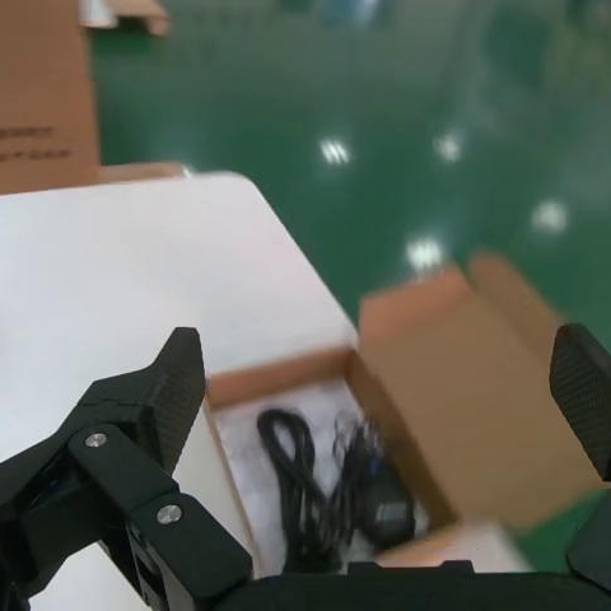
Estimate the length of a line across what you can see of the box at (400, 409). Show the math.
Physical size ≈ 24.7 cm
Edge pixels: (361, 306), (445, 526)
Size in pixels = √((445 - 361)² + (526 - 306)²) = 235 px
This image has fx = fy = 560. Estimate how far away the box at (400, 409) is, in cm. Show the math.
Depth = focal length × physical size / size in pixels = 560 × 24.7 / 235 = 58.9 cm
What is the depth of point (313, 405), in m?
0.612
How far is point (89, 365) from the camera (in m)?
0.614
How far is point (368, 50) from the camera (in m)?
3.030
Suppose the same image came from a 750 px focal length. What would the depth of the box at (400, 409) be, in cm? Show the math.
Depth = focal length × physical size / size in pixels = 750 × 24.7 / 235 = 78.8 cm
